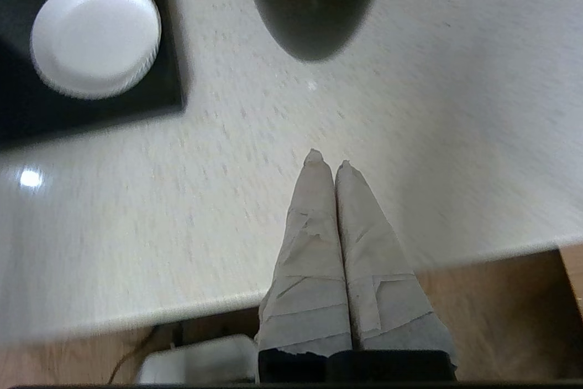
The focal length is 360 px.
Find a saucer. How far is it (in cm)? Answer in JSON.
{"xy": [95, 46], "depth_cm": 28.9}
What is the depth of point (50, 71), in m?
0.281
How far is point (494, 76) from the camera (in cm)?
28.3
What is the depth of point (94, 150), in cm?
28.1
